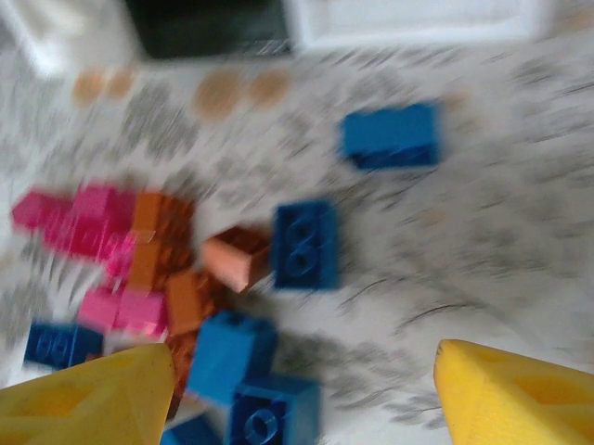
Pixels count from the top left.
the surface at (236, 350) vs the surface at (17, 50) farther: The surface at (17, 50).
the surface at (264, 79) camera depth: 0.250 m.
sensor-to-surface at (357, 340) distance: 0.191 m.
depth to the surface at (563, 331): 0.159 m.
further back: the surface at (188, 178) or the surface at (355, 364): The surface at (188, 178).
